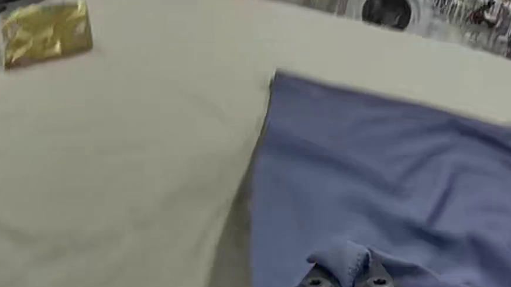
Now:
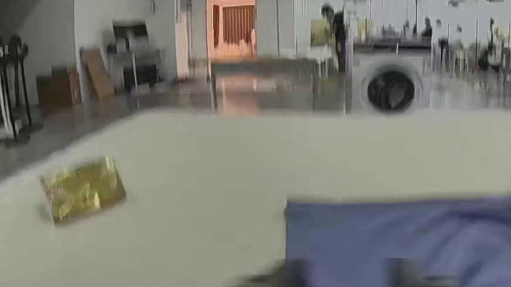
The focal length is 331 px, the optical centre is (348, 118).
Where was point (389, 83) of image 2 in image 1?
[385, 8]
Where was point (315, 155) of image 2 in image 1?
[307, 42]
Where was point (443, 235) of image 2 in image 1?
[438, 145]
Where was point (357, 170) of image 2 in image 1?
[352, 64]
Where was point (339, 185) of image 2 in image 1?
[331, 71]
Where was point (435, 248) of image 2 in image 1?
[435, 154]
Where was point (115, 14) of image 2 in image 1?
out of view
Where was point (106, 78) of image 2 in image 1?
out of view
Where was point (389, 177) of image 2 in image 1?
[386, 78]
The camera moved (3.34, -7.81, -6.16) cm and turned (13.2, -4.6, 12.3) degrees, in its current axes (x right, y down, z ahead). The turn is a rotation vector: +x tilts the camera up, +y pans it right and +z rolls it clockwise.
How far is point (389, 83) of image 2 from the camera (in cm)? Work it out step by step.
In image 1: (385, 8)
Lens distortion: small
Without the rotation = (385, 8) rotated by (-13.2, 4.6, -12.3) degrees = (394, 79)
Disparity in x = 394 − 389 = 5 px, too small to triangulate
Depth by eye ≈ 246.1 cm
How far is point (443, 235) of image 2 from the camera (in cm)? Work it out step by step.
In image 1: (438, 145)
Lens distortion: too large to triangulate
Depth by eye ≈ 47.0 cm
